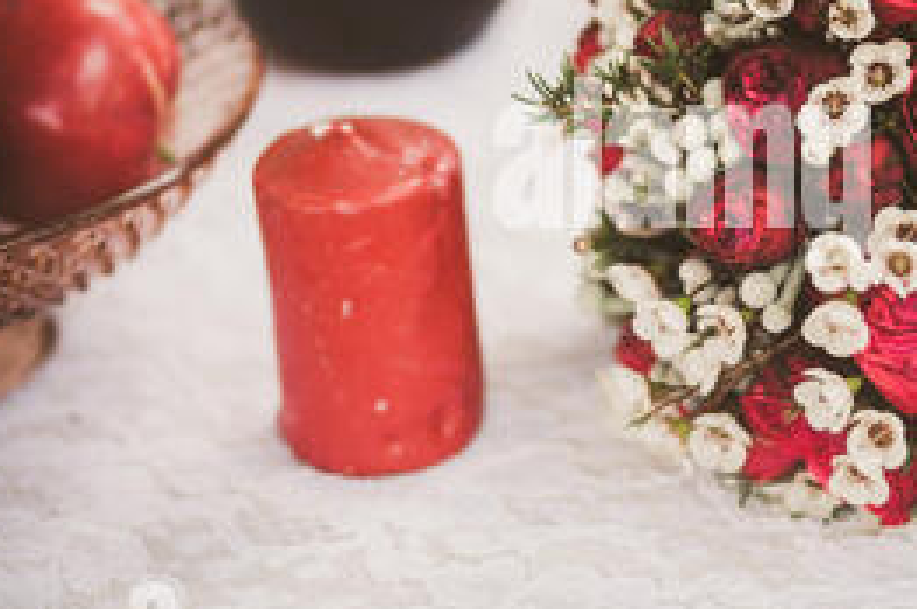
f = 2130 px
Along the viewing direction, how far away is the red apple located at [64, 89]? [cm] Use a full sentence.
The distance between the lens and the red apple located at [64, 89] is 66.6 centimetres.
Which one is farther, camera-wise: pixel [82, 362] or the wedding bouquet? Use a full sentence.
Depth comparison of pixel [82, 362] and the wedding bouquet: the farther is pixel [82, 362].
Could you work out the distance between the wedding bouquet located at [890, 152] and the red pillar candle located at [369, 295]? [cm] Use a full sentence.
distance from the wedding bouquet located at [890, 152] to the red pillar candle located at [369, 295] is roughly 16.0 centimetres
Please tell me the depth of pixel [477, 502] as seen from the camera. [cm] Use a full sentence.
The depth of pixel [477, 502] is 64.8 centimetres.
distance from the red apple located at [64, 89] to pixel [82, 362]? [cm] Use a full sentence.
The straight-line distance between the red apple located at [64, 89] and pixel [82, 362] is 9.8 centimetres.
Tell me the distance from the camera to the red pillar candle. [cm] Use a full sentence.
Seen from the camera, the red pillar candle lies at a depth of 62.7 centimetres.
